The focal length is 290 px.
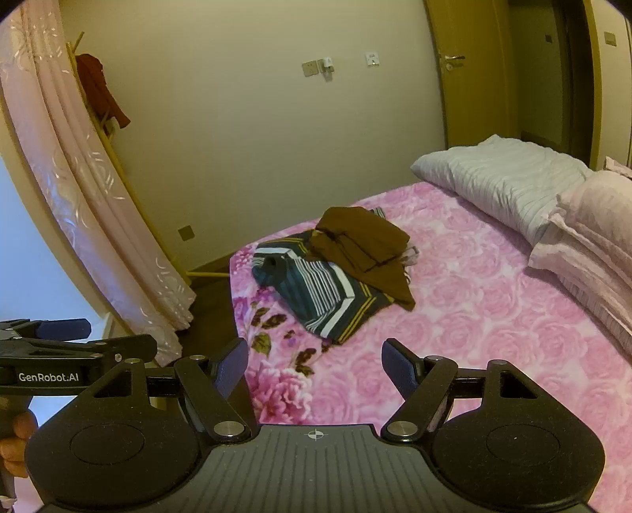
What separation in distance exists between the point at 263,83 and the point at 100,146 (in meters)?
0.883

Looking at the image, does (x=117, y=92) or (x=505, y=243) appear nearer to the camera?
(x=505, y=243)

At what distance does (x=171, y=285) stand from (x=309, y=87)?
1269 millimetres

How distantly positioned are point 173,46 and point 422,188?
54.93 inches

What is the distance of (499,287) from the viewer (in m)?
0.615

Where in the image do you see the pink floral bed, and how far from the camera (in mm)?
(474, 315), 579 mm

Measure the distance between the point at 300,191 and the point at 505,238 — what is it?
4.124 feet

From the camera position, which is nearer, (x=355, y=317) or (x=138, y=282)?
(x=355, y=317)

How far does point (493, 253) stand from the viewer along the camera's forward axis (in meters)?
0.704

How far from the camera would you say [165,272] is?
1328 millimetres

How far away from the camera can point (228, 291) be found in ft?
5.823

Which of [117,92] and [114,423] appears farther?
[117,92]

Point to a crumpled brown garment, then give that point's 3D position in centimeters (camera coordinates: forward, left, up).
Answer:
[363, 240], at (74.0, -12.8, 8.3)

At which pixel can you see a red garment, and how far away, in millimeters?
(98, 91), 848 millimeters

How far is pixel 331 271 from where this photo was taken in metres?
0.712

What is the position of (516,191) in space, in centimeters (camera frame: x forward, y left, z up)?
(69.8, -59.8, 24.2)

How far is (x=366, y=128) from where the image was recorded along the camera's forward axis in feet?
5.247

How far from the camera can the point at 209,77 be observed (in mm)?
1220

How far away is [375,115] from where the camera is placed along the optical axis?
5.128 ft

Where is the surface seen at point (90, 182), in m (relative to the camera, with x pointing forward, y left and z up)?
(0.838, 0.829, 0.341)

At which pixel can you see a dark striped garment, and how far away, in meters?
[316, 292], 0.691 meters
